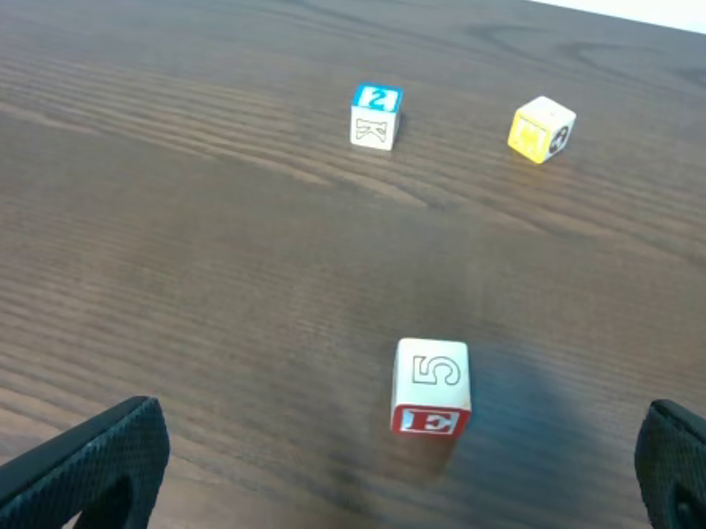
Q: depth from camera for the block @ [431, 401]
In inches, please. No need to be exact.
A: 8 in
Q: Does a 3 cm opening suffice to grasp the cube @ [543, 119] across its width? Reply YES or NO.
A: NO
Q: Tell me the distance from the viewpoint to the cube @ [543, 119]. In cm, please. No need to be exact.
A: 34 cm
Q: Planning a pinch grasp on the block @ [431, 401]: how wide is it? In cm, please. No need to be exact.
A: 3 cm
